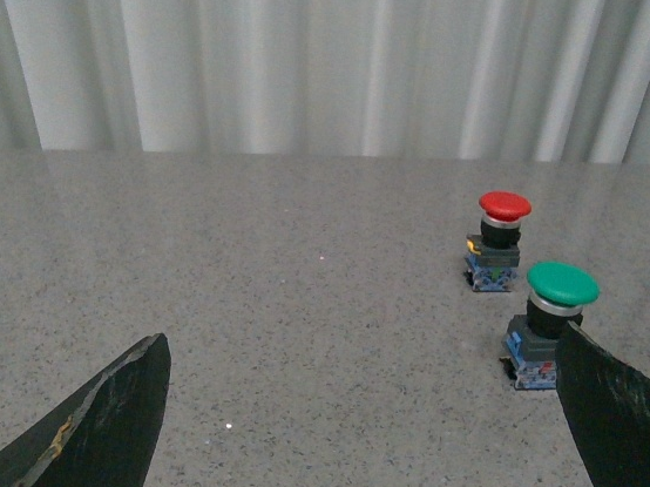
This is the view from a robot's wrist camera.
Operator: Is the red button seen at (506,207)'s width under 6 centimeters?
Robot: Yes
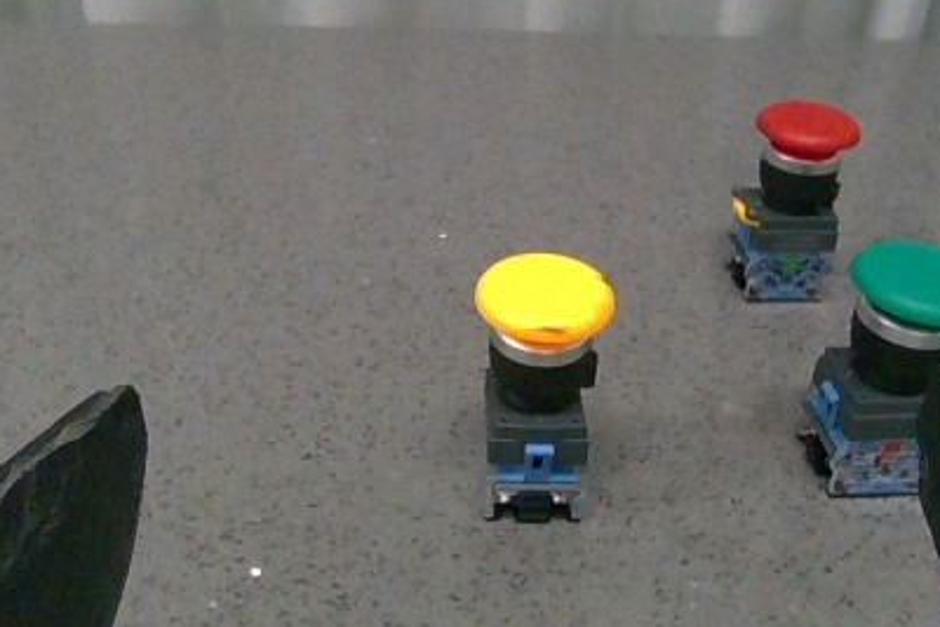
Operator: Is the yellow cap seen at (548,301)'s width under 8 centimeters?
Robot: Yes
